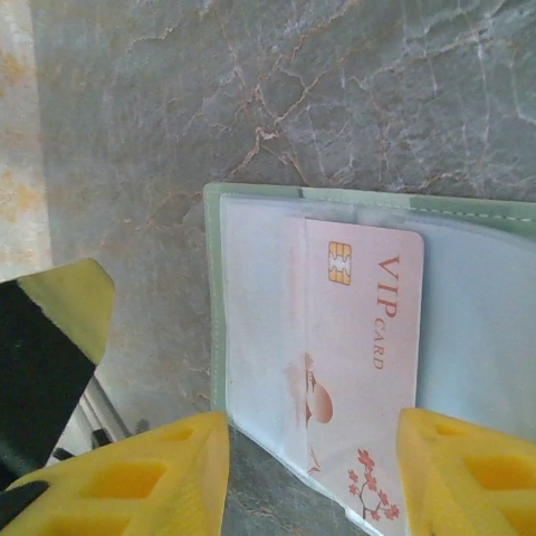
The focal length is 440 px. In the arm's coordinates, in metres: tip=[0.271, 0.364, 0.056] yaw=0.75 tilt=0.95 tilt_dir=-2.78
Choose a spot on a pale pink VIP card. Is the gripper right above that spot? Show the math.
Pale pink VIP card: at (365, 336)
Spot straight below the gripper: (406, 391)
Error right in the image ≈ -0.013 m
Error up in the image ≈ 0.012 m
Image right, in the arm's axes = (cos(yaw), sin(yaw)) = (cos(0.75), sin(0.75)) = (0.732, 0.682)
Image up, in the arm's axes = (-sin(yaw), cos(yaw)) = (-0.682, 0.732)
Move = error right × image right + error up × image up = -0.013 × (0.732, 0.682) + 0.012 × (-0.682, 0.732) = (-0.018, 0.000) m
Goal = tip + move = (0.271, 0.364) + (-0.018, 0.000) = (0.253, 0.364) m
Distance to move = √((-0.018)² + 0.000²) = 0.018 m
Lined up (within 0.02 m)? 0.018 < 0.02, so yes
